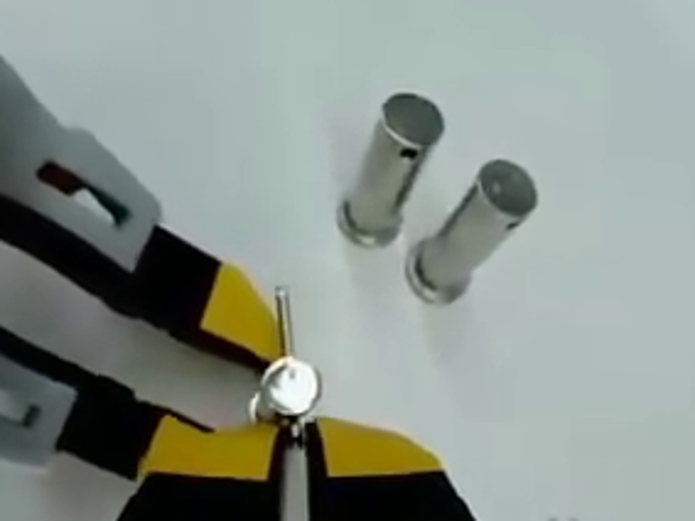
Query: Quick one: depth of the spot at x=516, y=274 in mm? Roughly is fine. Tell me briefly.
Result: 205 mm from the camera.
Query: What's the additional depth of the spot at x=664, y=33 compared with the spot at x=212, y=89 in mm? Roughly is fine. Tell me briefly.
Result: Looks like 92 mm.
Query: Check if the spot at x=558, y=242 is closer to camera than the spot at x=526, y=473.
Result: No.
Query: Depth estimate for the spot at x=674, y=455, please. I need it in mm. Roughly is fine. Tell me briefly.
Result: Maybe 185 mm.
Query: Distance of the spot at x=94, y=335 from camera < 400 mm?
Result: Yes.
